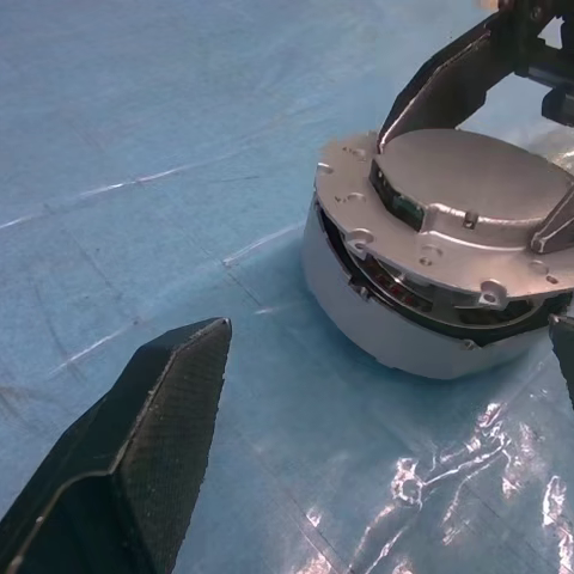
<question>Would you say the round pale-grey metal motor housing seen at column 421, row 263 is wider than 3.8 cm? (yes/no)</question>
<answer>Yes</answer>
